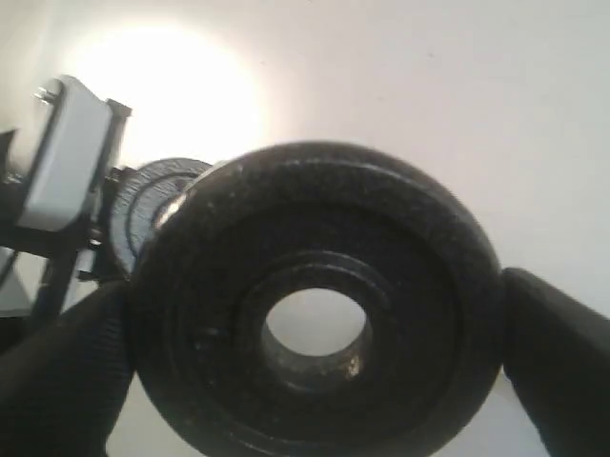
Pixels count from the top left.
From the camera's viewpoint, is the spot at x=427, y=337 closer in than the spot at x=16, y=65? Reply YES or NO. -> YES
Compare the depth of the spot at x=595, y=24 and the spot at x=349, y=239; which is closer to the camera? -> spot at x=349, y=239
Which is further into the scene, the spot at x=416, y=28 or the plate at x=418, y=287? -> spot at x=416, y=28
Could you check which is nearer to the camera, the spot at x=141, y=117 or the spot at x=279, y=81? -> spot at x=279, y=81
